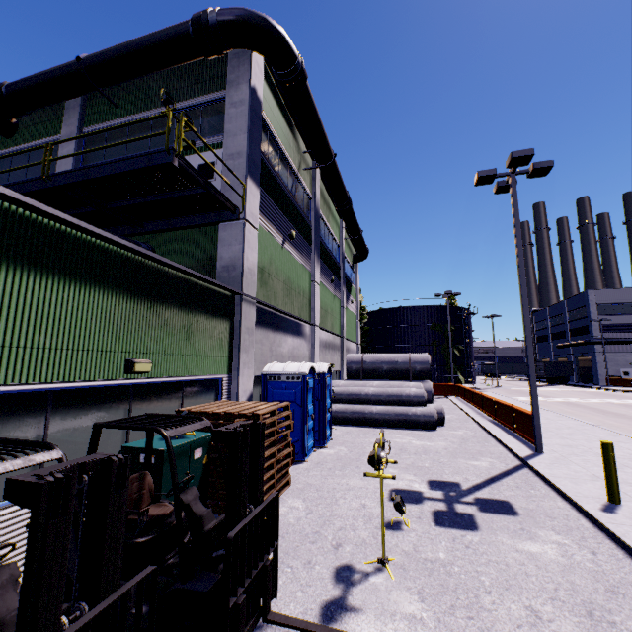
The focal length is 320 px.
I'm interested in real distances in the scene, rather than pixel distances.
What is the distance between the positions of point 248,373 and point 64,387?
5444mm

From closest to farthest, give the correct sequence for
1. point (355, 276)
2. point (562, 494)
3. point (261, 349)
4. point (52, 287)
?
point (52, 287), point (562, 494), point (261, 349), point (355, 276)

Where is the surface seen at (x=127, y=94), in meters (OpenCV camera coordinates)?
(-7.75, -9.13, 13.02)

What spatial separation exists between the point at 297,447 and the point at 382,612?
6123 mm

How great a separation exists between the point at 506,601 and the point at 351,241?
29.5 metres

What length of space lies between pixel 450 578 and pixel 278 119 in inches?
634

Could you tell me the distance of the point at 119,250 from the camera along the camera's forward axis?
5.96m

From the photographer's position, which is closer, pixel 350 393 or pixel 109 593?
pixel 109 593

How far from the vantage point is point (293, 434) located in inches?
385

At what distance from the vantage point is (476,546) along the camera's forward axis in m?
5.14

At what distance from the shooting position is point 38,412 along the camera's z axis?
466 cm

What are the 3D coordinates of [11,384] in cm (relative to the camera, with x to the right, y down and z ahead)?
(-410, 92, 425)

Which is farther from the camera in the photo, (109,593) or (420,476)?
(420,476)

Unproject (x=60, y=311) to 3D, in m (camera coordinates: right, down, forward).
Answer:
(-3.96, -0.07, 4.90)

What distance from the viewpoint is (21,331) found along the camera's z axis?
4391 millimetres

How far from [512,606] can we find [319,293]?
51.6 feet

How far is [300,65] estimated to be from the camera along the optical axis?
1158 centimetres

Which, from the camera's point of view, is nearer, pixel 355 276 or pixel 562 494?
pixel 562 494

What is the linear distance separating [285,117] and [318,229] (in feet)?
19.9

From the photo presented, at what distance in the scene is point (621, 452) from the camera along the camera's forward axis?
1020 centimetres

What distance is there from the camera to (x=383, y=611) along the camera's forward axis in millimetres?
3770

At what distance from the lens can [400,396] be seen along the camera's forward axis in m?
15.5

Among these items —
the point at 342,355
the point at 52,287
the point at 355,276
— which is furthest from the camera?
the point at 355,276
